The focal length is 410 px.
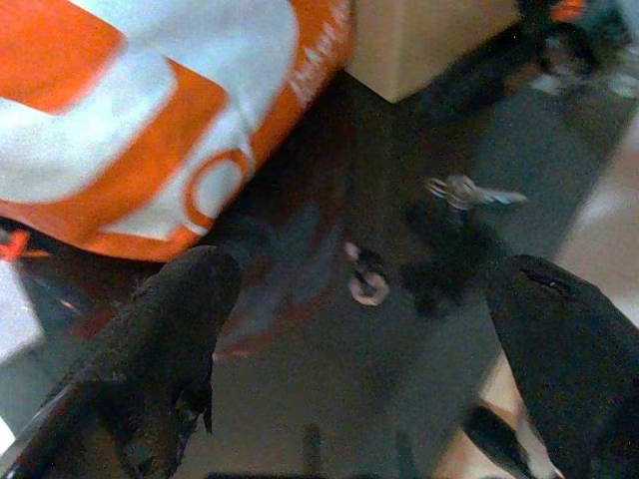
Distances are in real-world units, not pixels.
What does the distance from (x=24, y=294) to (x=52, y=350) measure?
49 millimetres

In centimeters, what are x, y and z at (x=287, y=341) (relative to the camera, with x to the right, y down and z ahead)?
(-2.3, 6.5, 26.0)

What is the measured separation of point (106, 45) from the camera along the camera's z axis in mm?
181

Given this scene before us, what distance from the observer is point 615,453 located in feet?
0.204

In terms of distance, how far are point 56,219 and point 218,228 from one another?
0.104m

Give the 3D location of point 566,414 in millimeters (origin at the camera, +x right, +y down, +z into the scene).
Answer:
(43, 31, 71)

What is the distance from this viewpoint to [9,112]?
17.8 centimetres

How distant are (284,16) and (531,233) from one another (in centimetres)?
22.0

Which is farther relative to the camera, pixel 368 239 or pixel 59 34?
pixel 368 239

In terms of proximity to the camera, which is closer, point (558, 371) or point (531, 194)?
point (558, 371)

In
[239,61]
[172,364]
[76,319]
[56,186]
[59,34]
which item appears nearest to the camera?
[172,364]

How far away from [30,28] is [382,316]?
0.229 metres

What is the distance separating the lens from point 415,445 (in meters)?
0.226

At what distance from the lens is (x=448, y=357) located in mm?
248

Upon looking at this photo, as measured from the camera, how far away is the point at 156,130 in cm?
22.1

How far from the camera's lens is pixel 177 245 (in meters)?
0.292

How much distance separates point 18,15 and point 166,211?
12.8 cm

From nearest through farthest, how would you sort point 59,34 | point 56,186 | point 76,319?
point 59,34
point 56,186
point 76,319

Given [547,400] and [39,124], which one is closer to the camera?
[547,400]

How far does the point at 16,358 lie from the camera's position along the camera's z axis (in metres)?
0.262

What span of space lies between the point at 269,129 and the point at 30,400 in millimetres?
234

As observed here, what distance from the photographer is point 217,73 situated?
0.763 feet

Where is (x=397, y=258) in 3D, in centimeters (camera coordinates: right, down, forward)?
(5.2, 1.3, 28.2)
